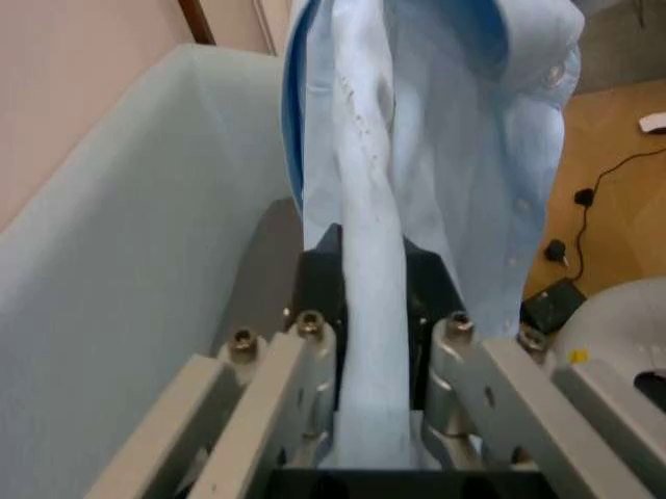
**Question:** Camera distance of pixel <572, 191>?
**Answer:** 1145 millimetres.

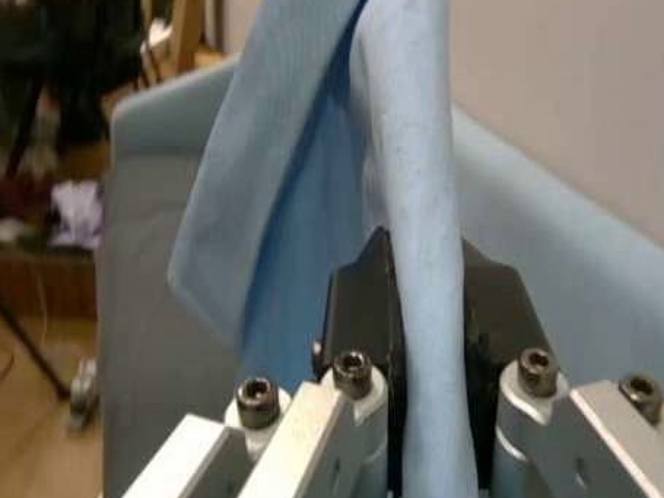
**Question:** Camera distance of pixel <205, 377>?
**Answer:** 817 millimetres.

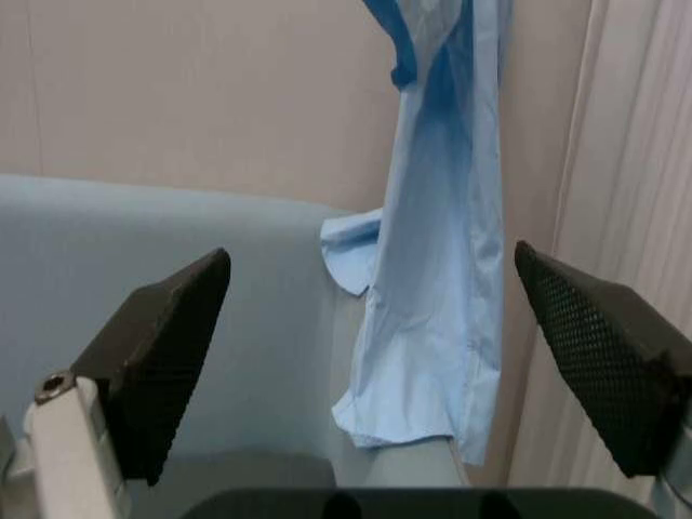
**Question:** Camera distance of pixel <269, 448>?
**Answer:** 718 millimetres.

